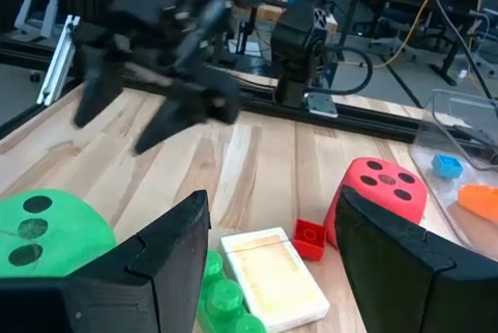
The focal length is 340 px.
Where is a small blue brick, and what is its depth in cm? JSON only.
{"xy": [448, 169], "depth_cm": 46.1}
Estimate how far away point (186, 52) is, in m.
0.318
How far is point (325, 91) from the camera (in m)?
0.638
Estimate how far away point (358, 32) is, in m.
4.028
